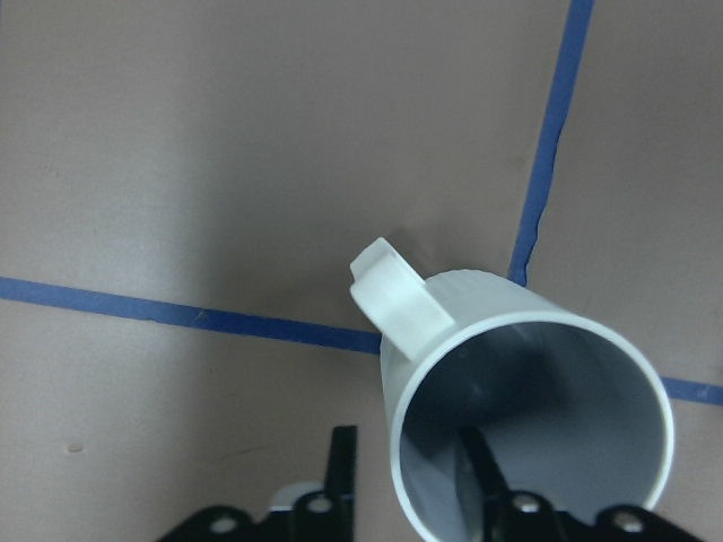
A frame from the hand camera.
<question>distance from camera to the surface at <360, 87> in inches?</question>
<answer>9.2</answer>
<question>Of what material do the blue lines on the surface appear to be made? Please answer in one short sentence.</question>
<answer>The blue lines appear to be made of adhesive tape.</answer>
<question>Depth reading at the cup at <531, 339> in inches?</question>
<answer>9.6</answer>
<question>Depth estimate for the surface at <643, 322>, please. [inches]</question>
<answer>10.0</answer>
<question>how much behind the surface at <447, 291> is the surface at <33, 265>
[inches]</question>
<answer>1.7</answer>
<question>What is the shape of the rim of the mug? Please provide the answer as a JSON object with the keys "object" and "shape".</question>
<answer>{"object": "mug rim", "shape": "round"}</answer>
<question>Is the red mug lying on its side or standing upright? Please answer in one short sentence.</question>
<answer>The mug is white rather than red, and it is lying on its side.</answer>
